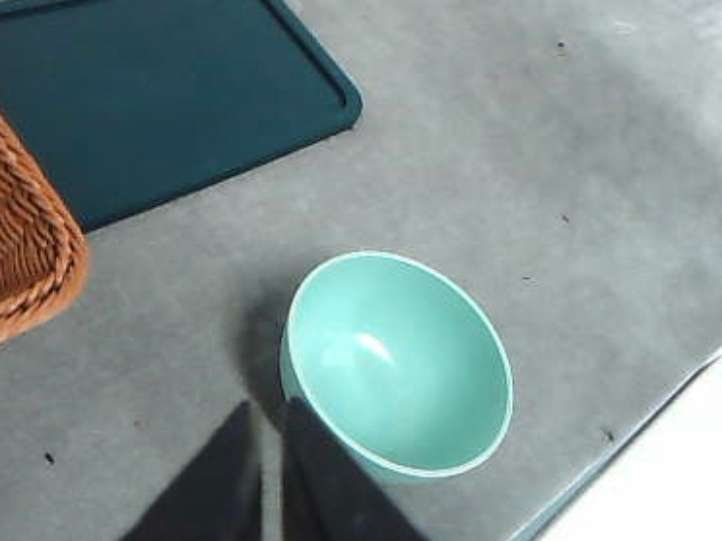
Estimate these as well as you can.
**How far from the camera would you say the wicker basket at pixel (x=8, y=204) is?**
38.7 cm

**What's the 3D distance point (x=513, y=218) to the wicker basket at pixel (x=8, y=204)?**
34.6 cm

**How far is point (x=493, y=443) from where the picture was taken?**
42.4 cm

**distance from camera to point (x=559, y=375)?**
55.1 cm

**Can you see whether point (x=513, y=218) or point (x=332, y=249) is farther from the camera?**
point (x=513, y=218)

